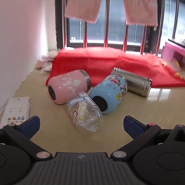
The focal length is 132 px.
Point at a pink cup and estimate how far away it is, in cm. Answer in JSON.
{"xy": [68, 87], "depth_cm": 35.3}
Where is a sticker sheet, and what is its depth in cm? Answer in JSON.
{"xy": [16, 112], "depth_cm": 34.3}
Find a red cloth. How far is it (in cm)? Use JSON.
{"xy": [118, 64], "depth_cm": 58.7}
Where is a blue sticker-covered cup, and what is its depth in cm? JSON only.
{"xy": [109, 94], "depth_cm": 31.0}
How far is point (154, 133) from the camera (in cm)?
7.9
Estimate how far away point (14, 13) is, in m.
0.383
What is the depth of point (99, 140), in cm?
27.7
